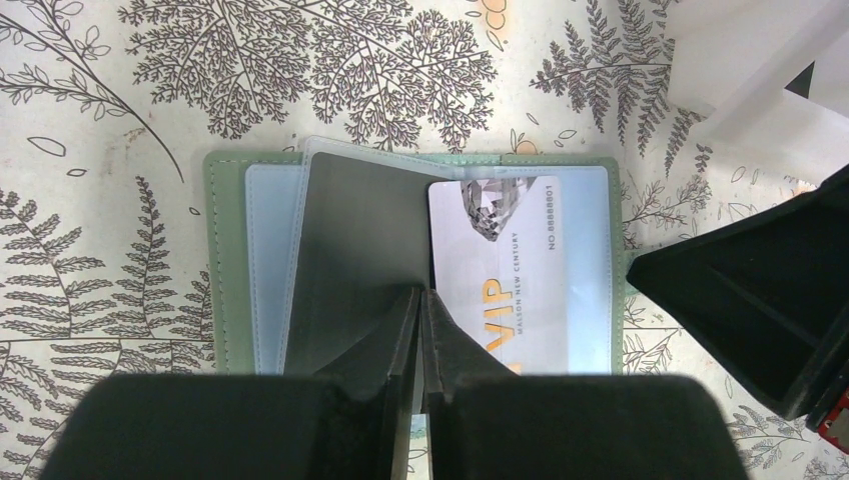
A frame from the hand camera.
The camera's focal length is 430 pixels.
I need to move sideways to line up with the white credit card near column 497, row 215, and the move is 0.028 meters right.
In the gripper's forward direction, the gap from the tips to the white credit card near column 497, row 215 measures 0.028 meters.
